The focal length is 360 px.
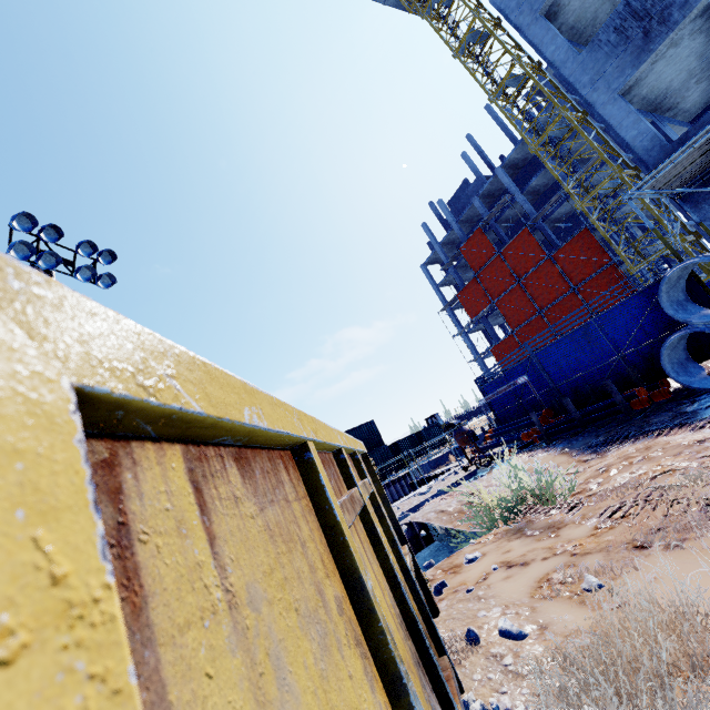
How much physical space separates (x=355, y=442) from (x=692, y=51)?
16479mm

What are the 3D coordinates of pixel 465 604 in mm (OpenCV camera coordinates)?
(1000, 2257, 3217)

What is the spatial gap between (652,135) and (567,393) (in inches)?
296

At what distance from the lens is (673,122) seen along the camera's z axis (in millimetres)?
13625

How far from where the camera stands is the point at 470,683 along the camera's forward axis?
223 centimetres

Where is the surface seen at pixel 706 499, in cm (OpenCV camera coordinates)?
(310, 128, 314)

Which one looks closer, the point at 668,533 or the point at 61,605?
the point at 61,605

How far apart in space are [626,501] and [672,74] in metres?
15.0

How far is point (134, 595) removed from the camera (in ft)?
1.11

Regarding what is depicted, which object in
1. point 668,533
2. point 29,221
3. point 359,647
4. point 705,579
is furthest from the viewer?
point 29,221

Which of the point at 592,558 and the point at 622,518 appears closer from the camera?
the point at 592,558

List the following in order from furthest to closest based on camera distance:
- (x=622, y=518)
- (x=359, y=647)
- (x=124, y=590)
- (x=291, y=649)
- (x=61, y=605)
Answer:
(x=622, y=518) > (x=359, y=647) > (x=291, y=649) > (x=124, y=590) > (x=61, y=605)

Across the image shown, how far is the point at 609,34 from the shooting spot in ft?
33.2

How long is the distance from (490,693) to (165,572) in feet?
8.81

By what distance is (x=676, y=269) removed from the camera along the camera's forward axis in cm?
646

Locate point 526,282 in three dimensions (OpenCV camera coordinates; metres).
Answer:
(17.88, -7.58, 37.03)

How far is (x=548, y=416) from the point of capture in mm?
10438

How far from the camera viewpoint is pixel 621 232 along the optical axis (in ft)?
66.1

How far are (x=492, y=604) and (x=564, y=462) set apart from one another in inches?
199

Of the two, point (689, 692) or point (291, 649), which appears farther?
point (689, 692)

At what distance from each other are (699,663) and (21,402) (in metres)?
2.60

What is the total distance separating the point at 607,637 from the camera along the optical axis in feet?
6.90

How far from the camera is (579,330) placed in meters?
9.58
